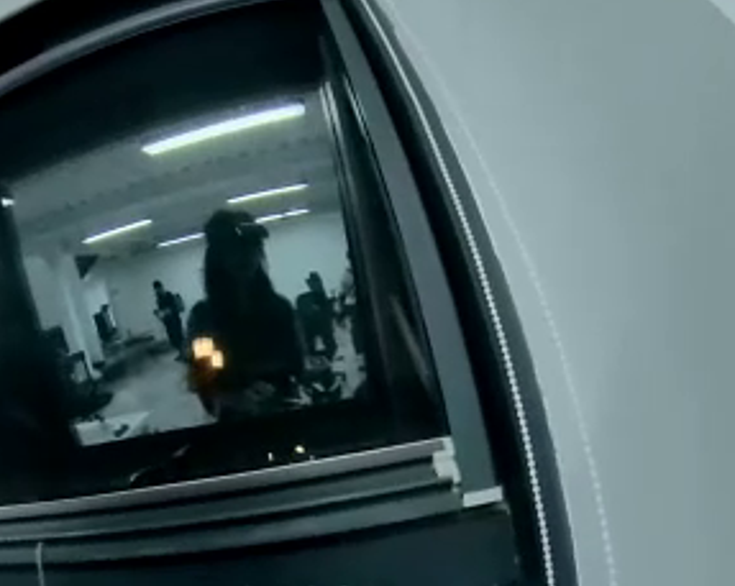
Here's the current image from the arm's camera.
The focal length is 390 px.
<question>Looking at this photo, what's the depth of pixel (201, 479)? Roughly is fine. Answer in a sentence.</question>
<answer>The distance from the camera to pixel (201, 479) is 0.28 m.</answer>
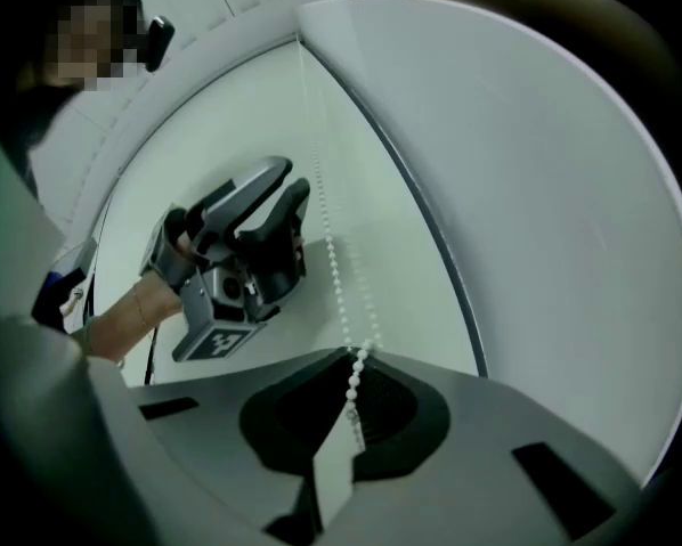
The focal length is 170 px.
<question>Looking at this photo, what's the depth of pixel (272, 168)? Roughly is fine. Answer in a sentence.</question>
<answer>The distance from the camera to pixel (272, 168) is 0.11 m.</answer>
